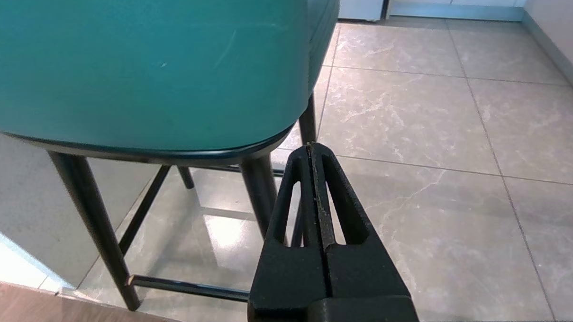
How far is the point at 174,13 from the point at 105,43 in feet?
0.183

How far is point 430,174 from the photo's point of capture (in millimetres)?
993

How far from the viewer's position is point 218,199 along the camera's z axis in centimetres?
94.2

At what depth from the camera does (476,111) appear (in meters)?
1.215

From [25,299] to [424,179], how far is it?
1146 millimetres

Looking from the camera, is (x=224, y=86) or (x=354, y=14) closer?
(x=224, y=86)

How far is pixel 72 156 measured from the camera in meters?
0.388

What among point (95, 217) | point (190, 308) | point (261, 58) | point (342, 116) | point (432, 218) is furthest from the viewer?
point (342, 116)

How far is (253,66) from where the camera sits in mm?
203

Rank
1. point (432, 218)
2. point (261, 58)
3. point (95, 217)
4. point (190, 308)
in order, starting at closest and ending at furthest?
point (261, 58) < point (95, 217) < point (190, 308) < point (432, 218)

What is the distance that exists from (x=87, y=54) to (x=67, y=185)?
0.955ft

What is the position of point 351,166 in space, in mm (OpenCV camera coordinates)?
(220, 20, 1032)

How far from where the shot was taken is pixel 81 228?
2.287ft

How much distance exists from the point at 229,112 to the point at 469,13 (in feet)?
6.547

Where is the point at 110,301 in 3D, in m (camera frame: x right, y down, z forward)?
(-0.427, 0.341, 0.728)

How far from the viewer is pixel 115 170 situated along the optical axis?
30.52 inches

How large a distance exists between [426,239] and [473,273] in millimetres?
132

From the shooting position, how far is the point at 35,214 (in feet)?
1.922

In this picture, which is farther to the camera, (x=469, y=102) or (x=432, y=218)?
(x=469, y=102)

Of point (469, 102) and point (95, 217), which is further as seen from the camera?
point (469, 102)

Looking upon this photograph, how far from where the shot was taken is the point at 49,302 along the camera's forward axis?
0.730m

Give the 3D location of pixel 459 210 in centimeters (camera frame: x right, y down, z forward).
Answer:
(50.9, 14.5, 89.3)

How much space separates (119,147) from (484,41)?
1930 mm
